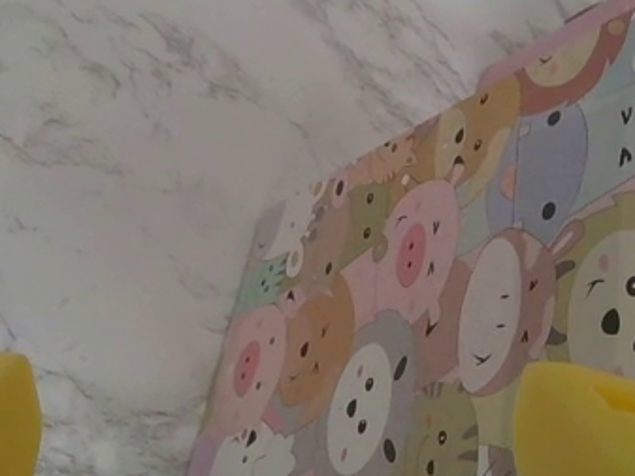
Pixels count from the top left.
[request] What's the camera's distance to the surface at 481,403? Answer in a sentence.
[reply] In camera coordinates, the surface at 481,403 has a depth of 23.6 centimeters.
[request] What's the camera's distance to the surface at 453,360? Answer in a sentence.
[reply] In camera coordinates, the surface at 453,360 has a depth of 25.6 centimeters.
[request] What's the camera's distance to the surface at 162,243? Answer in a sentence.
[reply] In camera coordinates, the surface at 162,243 has a depth of 41.3 centimeters.
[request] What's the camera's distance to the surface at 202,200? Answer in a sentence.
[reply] In camera coordinates, the surface at 202,200 has a depth of 43.3 centimeters.
